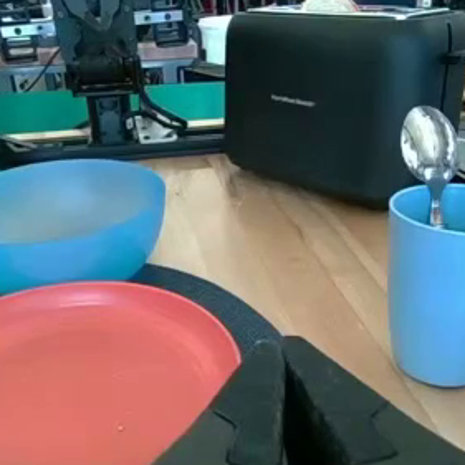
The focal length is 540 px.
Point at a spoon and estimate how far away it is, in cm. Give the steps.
Pixel: (429, 151)
Edge pixels: (406, 166), (457, 166)
Size in the image = 457 - 406 = 51 px
Real size ≈ 2.9 cm
Depth = focal length · real size / size in the image = 540 · 2.9 / 51 = 30.7 cm
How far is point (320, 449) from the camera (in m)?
0.071
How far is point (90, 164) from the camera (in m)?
0.494
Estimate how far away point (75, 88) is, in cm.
69.0
